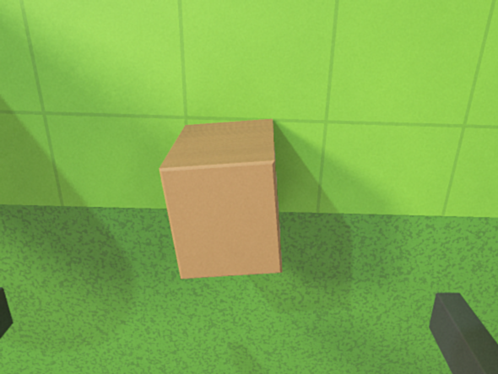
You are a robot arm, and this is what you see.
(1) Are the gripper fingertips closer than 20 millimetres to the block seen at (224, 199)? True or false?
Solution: False.
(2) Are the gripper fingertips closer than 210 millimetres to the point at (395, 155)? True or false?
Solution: True.
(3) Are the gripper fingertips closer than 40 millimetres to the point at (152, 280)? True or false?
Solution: False.
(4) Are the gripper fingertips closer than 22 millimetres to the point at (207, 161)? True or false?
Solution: False.
